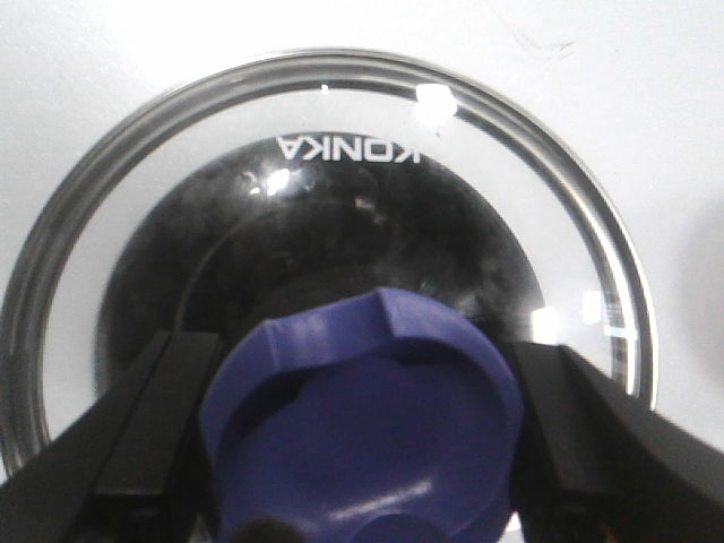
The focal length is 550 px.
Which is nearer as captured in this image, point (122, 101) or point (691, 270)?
point (122, 101)

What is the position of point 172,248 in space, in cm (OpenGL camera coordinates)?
(-7.4, -0.1, -21.7)

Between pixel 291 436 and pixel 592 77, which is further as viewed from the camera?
pixel 592 77

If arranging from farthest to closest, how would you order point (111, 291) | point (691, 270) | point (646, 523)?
point (691, 270) → point (111, 291) → point (646, 523)

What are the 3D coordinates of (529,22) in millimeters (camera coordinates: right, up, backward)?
(96, 129, -322)

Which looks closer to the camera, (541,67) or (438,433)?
(438,433)

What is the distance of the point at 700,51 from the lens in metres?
0.331

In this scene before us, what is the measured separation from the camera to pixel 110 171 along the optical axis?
0.228m

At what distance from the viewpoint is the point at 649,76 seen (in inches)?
12.84

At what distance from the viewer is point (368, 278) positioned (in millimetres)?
220

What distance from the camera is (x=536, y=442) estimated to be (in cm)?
8.9

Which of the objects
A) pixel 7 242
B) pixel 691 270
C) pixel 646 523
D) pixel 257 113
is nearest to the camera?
pixel 646 523

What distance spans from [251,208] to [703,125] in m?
0.271

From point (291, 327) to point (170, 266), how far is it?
5.55 inches

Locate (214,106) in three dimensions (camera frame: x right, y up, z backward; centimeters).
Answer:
(-6.3, 5.9, -23.6)

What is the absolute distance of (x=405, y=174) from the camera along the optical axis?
226 mm

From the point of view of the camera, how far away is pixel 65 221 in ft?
0.745

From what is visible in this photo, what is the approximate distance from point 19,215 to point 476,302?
0.769 ft

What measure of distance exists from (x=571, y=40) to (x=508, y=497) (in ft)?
0.974

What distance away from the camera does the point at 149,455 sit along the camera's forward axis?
0.259 ft

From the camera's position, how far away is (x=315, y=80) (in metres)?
0.249

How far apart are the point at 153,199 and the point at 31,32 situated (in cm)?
14.3

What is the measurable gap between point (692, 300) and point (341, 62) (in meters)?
0.235
